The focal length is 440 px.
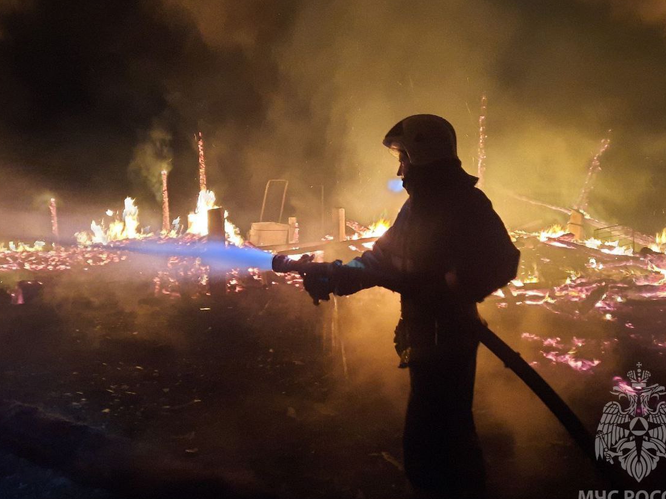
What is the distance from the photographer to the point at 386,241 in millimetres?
2971

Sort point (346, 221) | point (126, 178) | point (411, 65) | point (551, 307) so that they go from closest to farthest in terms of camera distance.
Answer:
1. point (551, 307)
2. point (346, 221)
3. point (411, 65)
4. point (126, 178)

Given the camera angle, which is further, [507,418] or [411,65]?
[411,65]

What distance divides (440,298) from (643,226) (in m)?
20.7

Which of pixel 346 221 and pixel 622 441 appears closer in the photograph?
pixel 622 441

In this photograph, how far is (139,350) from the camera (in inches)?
249

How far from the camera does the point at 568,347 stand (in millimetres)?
6637

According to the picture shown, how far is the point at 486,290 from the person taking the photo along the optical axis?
7.70ft

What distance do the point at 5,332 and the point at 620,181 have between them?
70.4 feet

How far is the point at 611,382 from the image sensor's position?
558 cm

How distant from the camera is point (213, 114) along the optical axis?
20131 millimetres

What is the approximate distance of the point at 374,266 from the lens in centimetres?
292

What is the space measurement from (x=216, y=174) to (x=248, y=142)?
2.26 m

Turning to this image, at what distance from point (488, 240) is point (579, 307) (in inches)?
261

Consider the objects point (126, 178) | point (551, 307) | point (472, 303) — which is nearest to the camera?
point (472, 303)

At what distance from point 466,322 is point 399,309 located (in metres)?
5.43

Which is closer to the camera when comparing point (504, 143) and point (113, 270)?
point (113, 270)

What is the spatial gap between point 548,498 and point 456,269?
2.36m

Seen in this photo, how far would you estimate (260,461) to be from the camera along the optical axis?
382 centimetres

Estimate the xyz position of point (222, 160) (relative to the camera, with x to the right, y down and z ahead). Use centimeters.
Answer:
(-526, -422, 2085)

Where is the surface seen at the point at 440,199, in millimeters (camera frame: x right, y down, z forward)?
(615, -286, 2510)

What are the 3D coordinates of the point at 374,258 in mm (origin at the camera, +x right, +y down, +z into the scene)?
(283, 58, 2983)

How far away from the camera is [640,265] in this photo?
32.7 feet
